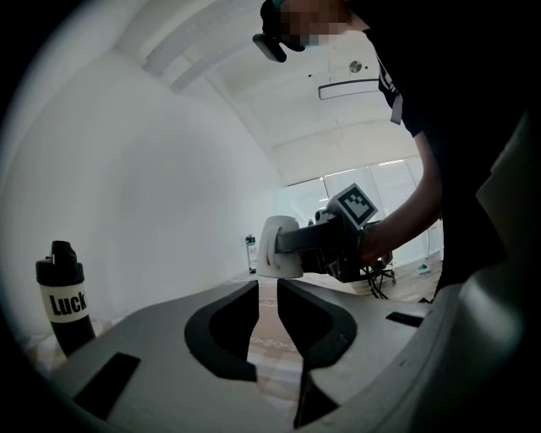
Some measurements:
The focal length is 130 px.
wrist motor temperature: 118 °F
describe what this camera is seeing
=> A wide-angle view past dark gripper jaws shows a person in black holding a device with a square black-and-white marker and a white object at its end, with a black and white bottle labelled "Luck" at left in a white room.
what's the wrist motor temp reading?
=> The wrist motor temperature reads 118 °F.
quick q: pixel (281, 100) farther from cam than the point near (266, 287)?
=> yes
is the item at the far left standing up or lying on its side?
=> It's standing upright.
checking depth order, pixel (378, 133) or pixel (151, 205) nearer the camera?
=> pixel (151, 205)
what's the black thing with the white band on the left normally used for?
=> holding drinks
